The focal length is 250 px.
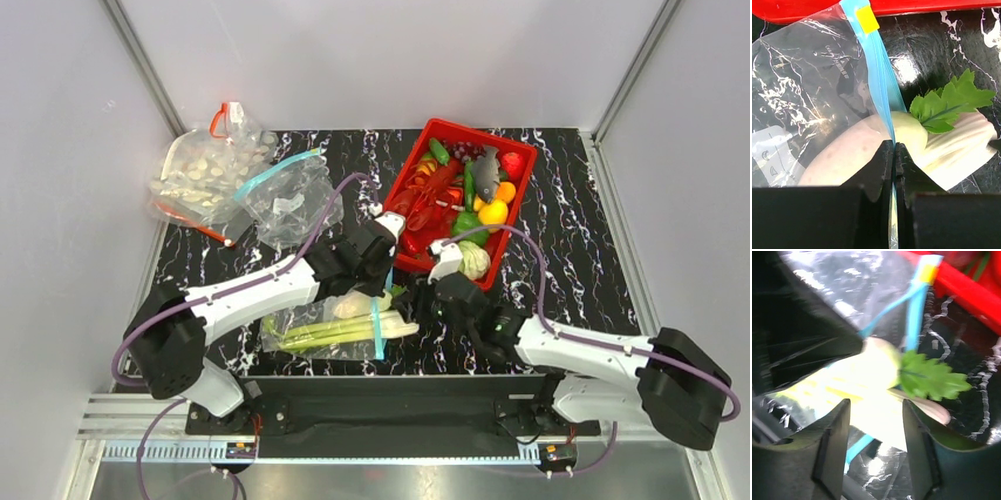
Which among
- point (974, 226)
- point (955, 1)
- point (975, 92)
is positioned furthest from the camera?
point (975, 92)

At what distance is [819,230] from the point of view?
35mm

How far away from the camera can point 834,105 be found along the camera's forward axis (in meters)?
0.24

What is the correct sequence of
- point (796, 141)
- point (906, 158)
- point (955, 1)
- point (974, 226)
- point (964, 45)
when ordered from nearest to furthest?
point (974, 226) < point (906, 158) < point (955, 1) < point (964, 45) < point (796, 141)

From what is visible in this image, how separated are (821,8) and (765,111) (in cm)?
13.1

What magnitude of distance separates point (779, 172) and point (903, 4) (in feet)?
0.65

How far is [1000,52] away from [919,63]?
0.267 ft

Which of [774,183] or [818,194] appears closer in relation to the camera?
[818,194]

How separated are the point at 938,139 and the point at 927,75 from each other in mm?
67

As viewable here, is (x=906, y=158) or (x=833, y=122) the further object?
(x=833, y=122)

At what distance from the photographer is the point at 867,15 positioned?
0.14 meters

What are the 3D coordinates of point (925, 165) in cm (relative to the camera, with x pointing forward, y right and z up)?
(20.8, 4.2, -3.5)

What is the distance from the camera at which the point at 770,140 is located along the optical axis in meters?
0.25

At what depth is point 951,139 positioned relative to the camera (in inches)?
7.94

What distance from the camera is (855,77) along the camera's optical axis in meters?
0.24

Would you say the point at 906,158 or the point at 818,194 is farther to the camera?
the point at 906,158

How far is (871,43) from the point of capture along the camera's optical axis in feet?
0.48

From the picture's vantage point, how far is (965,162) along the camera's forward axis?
205 mm

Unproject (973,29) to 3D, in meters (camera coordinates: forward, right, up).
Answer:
(0.224, 0.092, 0.090)

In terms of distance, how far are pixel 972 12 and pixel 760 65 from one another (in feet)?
0.66

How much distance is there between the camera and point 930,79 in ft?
0.77

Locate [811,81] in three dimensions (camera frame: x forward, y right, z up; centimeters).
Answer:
(23.6, -6.0, 4.0)

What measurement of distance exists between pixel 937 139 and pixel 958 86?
5.4 cm
